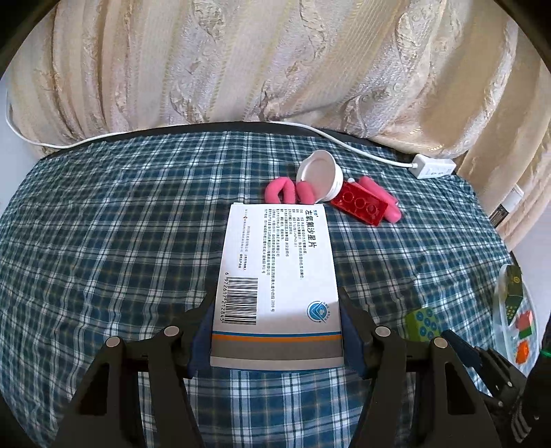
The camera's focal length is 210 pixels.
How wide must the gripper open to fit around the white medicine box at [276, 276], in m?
0.06
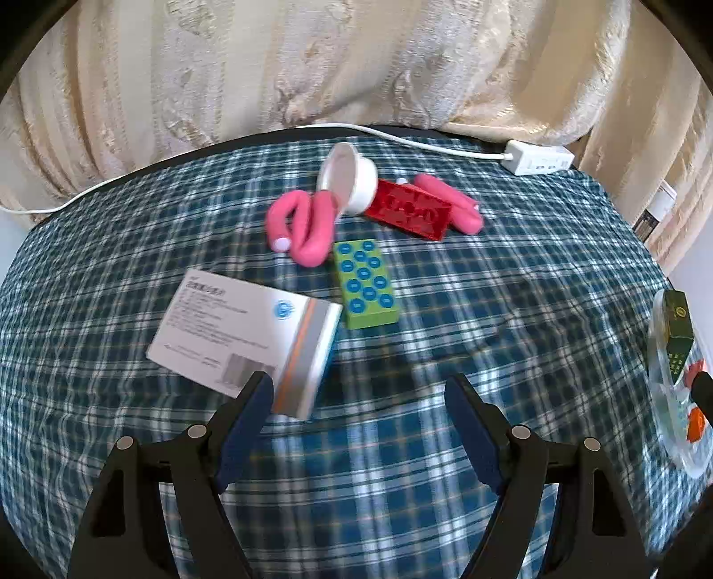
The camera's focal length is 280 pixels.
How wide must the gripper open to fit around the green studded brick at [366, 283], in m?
0.03
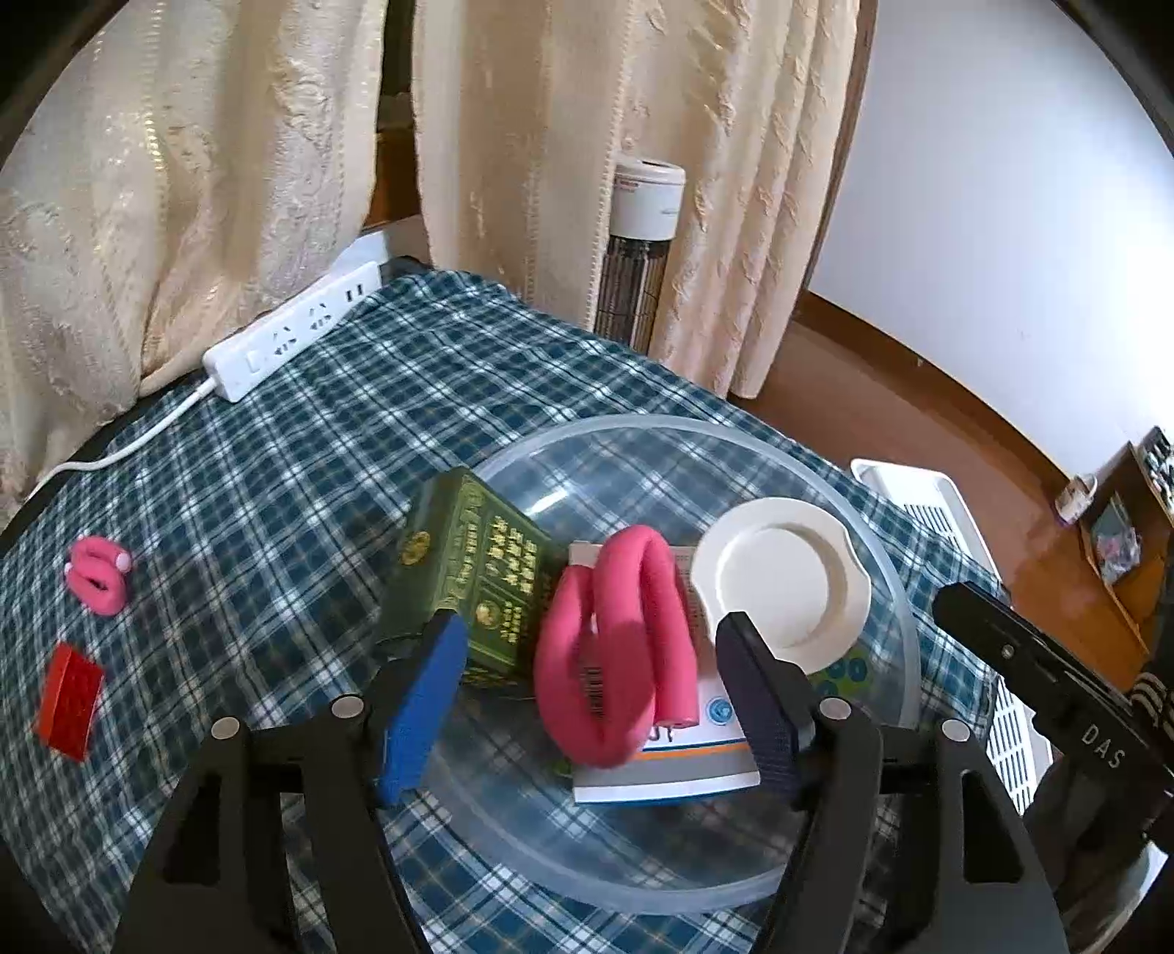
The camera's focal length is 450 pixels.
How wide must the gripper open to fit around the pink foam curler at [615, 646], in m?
0.05
